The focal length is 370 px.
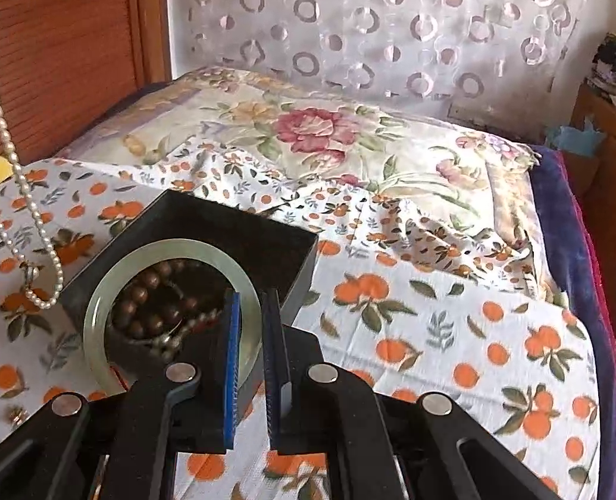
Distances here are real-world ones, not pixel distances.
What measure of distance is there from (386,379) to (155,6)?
2.252 m

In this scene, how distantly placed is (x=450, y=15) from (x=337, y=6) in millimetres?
606

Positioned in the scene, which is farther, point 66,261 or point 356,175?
point 356,175

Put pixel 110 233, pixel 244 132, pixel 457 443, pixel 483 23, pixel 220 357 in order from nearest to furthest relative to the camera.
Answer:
pixel 457 443, pixel 220 357, pixel 110 233, pixel 244 132, pixel 483 23

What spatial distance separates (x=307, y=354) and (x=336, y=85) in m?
2.074

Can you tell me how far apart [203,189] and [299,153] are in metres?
0.384

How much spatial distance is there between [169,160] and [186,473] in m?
0.828

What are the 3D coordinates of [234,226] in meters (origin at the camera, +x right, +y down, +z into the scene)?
(-0.053, -0.017, 0.264)

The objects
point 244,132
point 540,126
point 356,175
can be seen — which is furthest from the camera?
point 540,126

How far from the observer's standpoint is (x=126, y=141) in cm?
82.3

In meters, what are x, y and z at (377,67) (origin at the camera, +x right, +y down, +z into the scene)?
(0.410, -0.974, 1.800)

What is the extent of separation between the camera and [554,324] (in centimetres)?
27.4

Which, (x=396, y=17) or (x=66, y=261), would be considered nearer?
(x=66, y=261)

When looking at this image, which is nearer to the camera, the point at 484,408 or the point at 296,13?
the point at 484,408

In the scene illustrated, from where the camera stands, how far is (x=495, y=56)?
155.0 cm

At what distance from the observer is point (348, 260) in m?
0.312

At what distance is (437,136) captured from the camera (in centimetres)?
111.3

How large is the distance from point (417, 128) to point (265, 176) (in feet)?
2.068

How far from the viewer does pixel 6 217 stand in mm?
301

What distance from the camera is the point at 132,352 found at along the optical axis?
7.03 inches

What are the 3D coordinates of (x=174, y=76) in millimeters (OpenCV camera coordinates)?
(-853, -1134, 2099)

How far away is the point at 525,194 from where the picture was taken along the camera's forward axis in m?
0.947

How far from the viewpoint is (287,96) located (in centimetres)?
124.2
